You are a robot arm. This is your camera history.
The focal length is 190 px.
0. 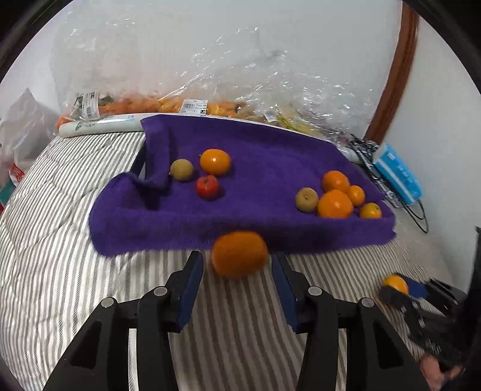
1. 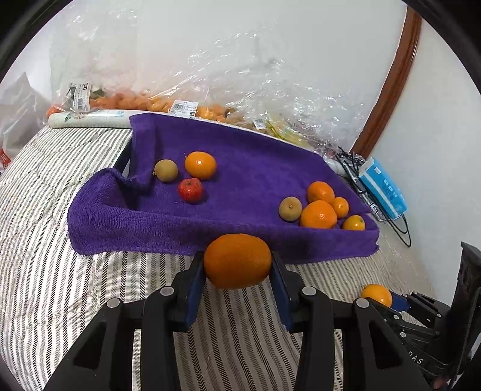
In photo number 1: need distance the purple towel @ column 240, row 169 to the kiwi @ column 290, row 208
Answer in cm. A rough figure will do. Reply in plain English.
Just about 10 cm.

